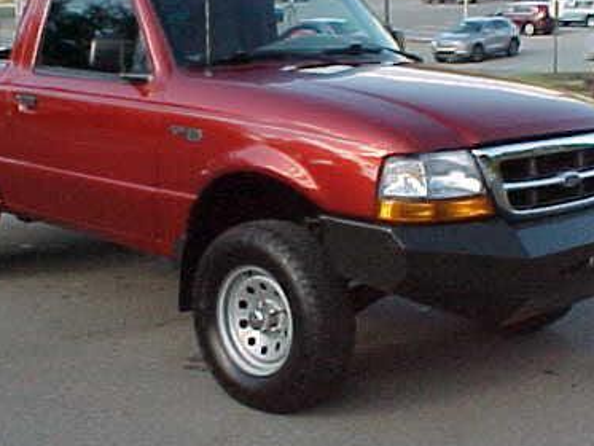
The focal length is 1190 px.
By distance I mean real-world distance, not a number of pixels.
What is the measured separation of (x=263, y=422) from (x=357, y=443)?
17.8 inches

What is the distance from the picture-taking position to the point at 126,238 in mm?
6055

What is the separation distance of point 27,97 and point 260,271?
6.75 feet

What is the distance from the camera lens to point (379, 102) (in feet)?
16.6

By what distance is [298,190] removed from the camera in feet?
16.6

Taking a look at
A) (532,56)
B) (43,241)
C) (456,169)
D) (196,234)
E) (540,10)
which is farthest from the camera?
(540,10)

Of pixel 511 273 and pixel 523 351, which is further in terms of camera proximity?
pixel 523 351

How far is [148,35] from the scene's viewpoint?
230 inches

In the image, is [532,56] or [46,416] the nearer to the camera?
[46,416]

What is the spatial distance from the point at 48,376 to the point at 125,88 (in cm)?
146

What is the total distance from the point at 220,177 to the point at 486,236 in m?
1.28

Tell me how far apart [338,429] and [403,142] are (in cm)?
124

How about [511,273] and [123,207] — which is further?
[123,207]

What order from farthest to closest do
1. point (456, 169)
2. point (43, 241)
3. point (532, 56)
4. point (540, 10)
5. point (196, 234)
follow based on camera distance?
point (540, 10), point (532, 56), point (43, 241), point (196, 234), point (456, 169)

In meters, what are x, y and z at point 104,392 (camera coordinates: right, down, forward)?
(-0.89, 0.78, 5.49)

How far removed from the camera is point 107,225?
6.14m

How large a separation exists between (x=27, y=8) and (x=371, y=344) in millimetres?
2747

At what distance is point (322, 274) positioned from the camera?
496 cm

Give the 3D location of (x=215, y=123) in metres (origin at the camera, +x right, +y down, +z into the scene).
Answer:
(-0.37, -0.45, 5.37)

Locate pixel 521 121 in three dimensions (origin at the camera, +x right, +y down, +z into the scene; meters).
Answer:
(0.95, -0.43, 5.07)

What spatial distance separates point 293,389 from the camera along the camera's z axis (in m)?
5.05

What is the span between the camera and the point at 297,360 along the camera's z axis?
499 cm

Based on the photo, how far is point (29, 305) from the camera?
7.02m
